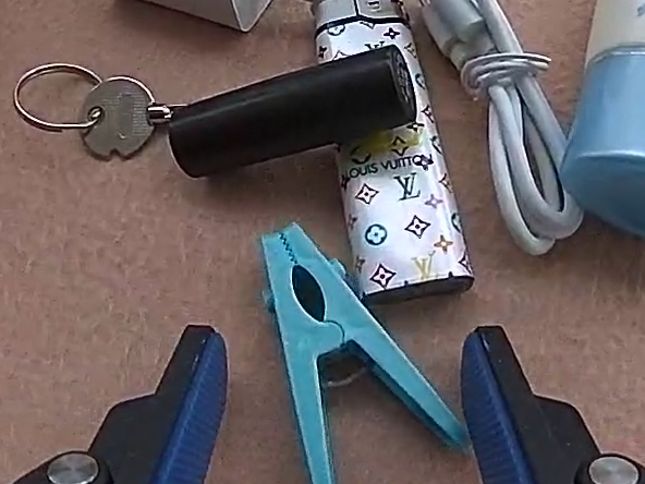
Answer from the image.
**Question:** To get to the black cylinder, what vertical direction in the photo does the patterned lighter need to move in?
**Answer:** up

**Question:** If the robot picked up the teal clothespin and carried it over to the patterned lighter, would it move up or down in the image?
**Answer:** up

